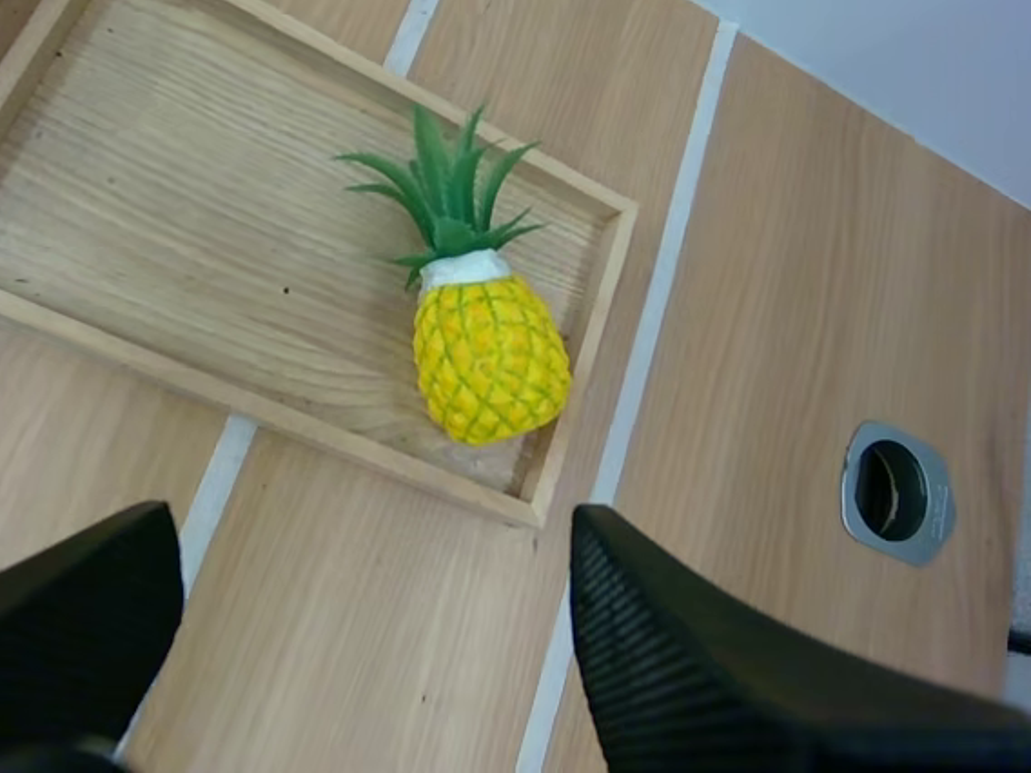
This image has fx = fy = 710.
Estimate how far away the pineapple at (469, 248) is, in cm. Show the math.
Physical span ≈ 12.6 cm
Endpoints: (418, 105), (533, 426)
Apparent span = √((533 - 418)² + (426 - 105)²) = 341 px
Depth = focal length × physical span / apparent span = 710 × 12.6 / 341 = 26.2 cm
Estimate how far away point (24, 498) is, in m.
0.26
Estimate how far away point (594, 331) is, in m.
0.32
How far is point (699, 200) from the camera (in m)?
0.38
